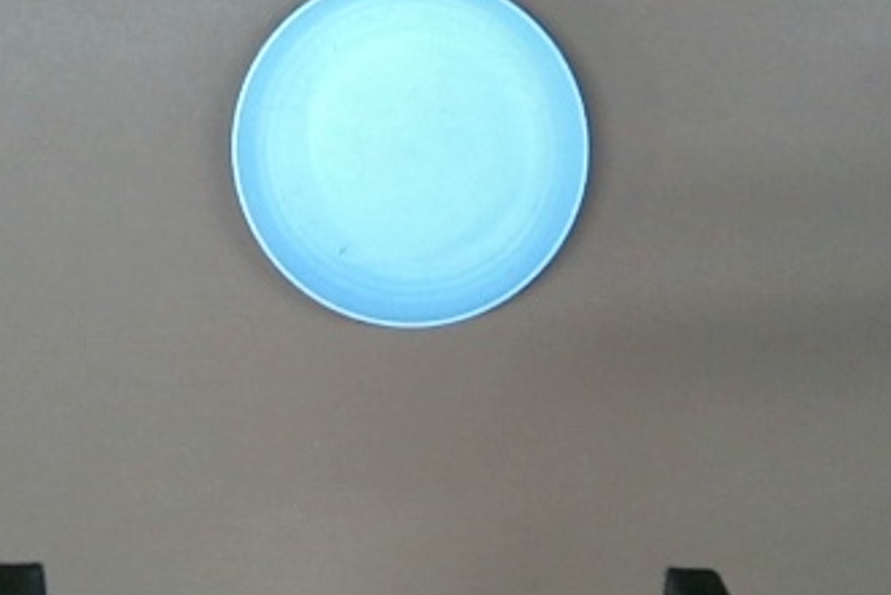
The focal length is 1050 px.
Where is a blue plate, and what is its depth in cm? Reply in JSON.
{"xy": [415, 149], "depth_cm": 59.8}
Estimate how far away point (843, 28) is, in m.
0.58
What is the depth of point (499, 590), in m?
0.64
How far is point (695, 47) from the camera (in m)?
0.59
